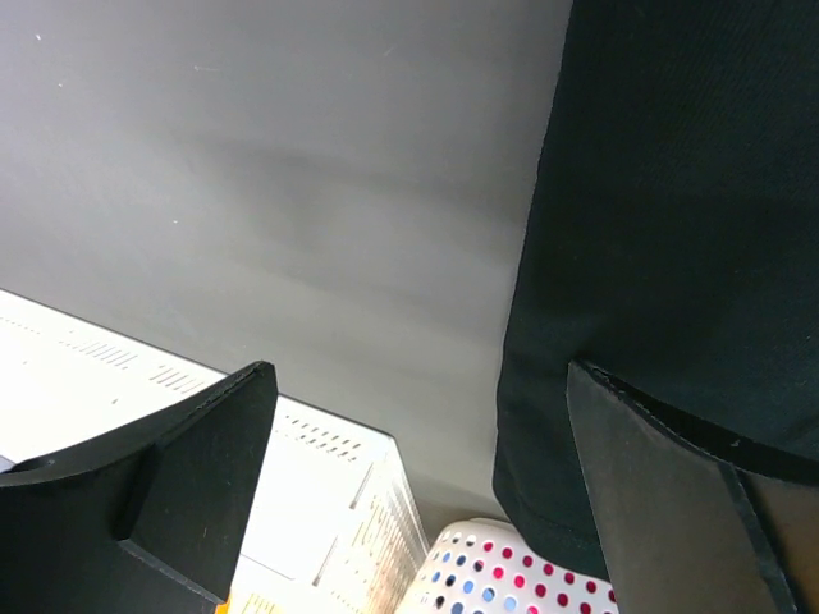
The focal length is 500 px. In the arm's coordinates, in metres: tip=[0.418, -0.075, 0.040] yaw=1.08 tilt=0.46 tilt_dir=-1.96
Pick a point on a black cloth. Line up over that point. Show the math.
Black cloth: at (669, 271)
Spot straight below the gripper: (449, 319)
Offset right in the image ≈ 0.051 m
Offset up in the image ≈ 0.047 m
Image right, in the arm's axes = (cos(yaw), sin(yaw)) = (cos(1.08), sin(1.08)) = (0.471, 0.882)
Image up, in the arm's axes = (-sin(yaw), cos(yaw)) = (-0.882, 0.471)
Move = offset right · image right + offset up · image up = 0.051 · (0.471, 0.882) + 0.047 · (-0.882, 0.471) = (-0.017, 0.067) m
New position = tip + move = (0.418, -0.075) + (-0.017, 0.067) = (0.401, -0.008) m
Length of the move = √((-0.017)² + 0.067²) = 0.069 m
Lined up before moving (within 0.02 m)? 0.069 ≥ 0.02, so no
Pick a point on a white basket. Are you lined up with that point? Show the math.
White basket: at (479, 569)
Spot straight below the gripper: (449, 319)
Offset right in the image ≈ 0.038 m
Offset up in the image ≈ -0.169 m
Image right, in the arm's axes = (cos(yaw), sin(yaw)) = (cos(1.08), sin(1.08)) = (0.471, 0.882)
Image up, in the arm's axes = (-sin(yaw), cos(yaw)) = (-0.882, 0.471)
Move = offset right · image right + offset up · image up = 0.038 · (0.471, 0.882) + (-0.169) · (-0.882, 0.471) = (0.167, -0.046) m
New position = tip + move = (0.418, -0.075) + (0.167, -0.046) = (0.585, -0.121) m
Length of the move = √(0.167² + (-0.046)²) = 0.173 m
Lined up (within 0.02 m)? 0.173 ≥ 0.02, so no
